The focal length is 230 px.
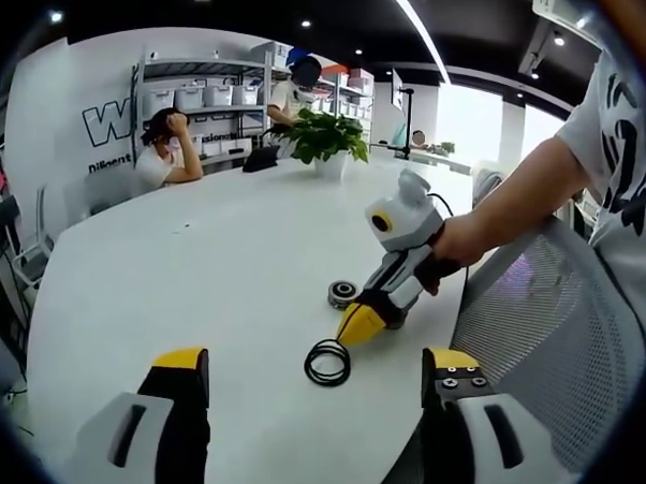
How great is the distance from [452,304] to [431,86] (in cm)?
582.0

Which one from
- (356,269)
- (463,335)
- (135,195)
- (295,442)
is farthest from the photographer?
(135,195)

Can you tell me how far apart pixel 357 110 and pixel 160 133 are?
394.8cm

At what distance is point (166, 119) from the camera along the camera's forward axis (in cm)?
73.6

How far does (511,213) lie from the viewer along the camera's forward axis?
0.674 feet

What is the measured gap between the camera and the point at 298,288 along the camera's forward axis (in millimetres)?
325

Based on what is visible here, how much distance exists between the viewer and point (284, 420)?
0.516 ft

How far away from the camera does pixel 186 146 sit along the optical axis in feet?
2.800

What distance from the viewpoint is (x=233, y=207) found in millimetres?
620

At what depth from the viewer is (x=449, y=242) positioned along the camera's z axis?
22.6 centimetres

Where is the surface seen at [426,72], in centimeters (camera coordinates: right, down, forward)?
(240.1, -401.6, 383.8)

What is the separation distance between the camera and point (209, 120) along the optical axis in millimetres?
2270

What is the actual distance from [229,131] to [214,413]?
312.1 centimetres

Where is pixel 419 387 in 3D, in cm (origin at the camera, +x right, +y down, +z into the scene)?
(9.9, 15.0, 18.5)

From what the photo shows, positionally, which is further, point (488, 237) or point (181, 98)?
point (181, 98)

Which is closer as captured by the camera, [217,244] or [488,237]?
[488,237]

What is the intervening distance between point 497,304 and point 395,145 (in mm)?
2066

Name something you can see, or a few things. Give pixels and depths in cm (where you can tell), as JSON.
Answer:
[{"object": "rings", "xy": [327, 363]}, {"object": "plant", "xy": [327, 137], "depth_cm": 83.6}]
